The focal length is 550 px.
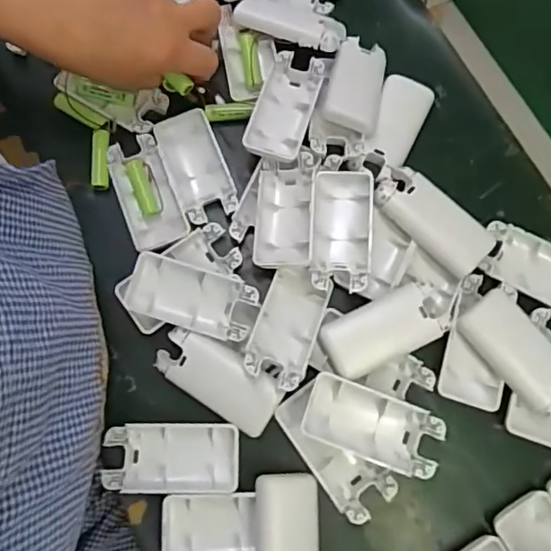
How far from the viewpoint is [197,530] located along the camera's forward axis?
40.6cm

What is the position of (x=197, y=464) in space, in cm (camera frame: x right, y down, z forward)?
(-5.8, 13.6, 41.4)

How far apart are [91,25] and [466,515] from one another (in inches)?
17.38

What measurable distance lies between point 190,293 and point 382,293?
0.483ft

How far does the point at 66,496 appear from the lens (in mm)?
311

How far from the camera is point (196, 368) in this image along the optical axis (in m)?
0.406

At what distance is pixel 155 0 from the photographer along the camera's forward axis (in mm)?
380

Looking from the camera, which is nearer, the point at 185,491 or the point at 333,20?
the point at 185,491

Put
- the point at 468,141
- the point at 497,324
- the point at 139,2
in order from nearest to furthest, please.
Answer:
the point at 139,2
the point at 497,324
the point at 468,141

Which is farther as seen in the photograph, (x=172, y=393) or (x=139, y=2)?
(x=172, y=393)

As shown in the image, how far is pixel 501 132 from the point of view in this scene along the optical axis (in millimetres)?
466

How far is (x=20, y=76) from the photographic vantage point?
0.461 m

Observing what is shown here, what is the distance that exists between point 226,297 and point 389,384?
140mm

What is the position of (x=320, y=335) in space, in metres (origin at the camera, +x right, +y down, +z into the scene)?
(0.033, 0.043, 0.414)

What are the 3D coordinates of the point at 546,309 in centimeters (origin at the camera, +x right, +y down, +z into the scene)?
(20.5, 2.4, 42.9)

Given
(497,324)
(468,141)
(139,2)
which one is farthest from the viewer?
(468,141)

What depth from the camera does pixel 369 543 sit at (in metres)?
0.412

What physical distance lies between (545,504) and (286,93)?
0.361 meters

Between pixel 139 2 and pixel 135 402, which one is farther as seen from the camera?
pixel 135 402

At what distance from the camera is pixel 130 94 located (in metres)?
0.448

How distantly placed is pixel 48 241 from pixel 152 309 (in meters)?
0.101

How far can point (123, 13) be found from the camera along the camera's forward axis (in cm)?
36.9
